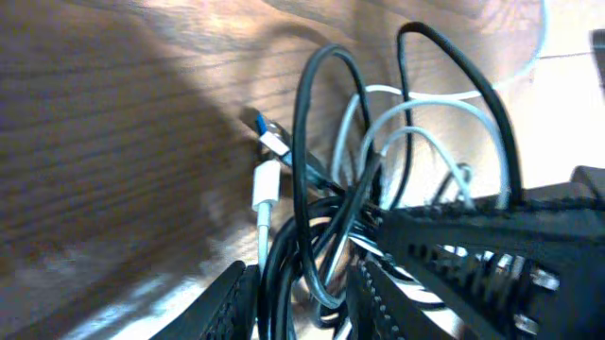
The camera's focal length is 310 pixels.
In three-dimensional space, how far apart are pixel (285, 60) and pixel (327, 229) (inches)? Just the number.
2.8
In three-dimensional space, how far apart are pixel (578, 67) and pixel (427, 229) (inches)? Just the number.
30.8
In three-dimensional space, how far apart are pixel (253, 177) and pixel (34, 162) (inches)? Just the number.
2.6
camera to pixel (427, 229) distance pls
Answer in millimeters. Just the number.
124
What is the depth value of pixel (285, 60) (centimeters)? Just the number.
12.6
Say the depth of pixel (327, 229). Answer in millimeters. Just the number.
123
